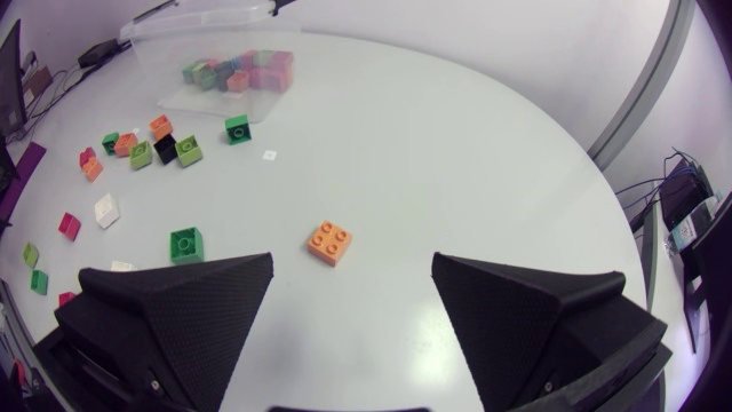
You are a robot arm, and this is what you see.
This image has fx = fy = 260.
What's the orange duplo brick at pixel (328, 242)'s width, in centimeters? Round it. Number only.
3
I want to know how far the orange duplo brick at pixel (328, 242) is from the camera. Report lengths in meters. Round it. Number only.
0.24
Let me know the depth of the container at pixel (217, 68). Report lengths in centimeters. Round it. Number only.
27
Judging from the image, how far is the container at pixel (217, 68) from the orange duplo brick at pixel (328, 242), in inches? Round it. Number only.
10
